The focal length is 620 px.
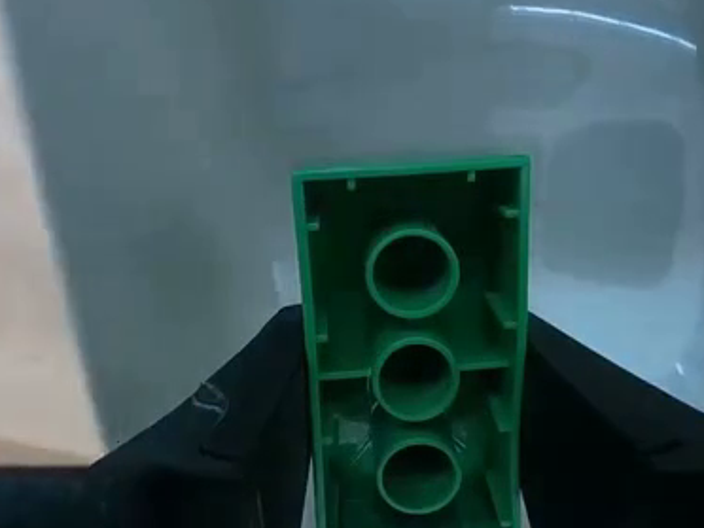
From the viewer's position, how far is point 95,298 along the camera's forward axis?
181 millimetres

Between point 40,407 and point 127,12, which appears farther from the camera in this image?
point 40,407

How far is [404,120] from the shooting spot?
0.155 m

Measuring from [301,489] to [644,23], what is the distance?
0.422ft

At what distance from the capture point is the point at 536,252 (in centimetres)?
15.9

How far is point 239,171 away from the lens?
0.166 metres

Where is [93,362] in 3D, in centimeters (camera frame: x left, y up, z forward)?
(7.7, -2.9, 18.7)

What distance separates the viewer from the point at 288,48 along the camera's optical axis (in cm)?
15.5

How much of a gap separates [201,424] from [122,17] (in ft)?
0.428

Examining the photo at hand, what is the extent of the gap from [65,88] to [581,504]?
0.520 ft

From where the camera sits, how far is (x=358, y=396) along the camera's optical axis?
9.6 centimetres

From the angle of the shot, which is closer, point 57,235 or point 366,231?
point 366,231

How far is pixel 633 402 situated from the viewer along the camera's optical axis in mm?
71

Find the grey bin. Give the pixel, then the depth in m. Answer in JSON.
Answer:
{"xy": [665, 182], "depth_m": 0.150}

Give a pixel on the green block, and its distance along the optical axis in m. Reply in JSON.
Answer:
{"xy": [415, 369], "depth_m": 0.096}

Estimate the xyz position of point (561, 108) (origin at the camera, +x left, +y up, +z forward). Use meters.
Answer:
(-0.051, 0.038, 0.149)

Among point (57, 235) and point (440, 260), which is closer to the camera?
point (440, 260)

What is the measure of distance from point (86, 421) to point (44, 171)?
77mm

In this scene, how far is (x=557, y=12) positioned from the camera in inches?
5.65
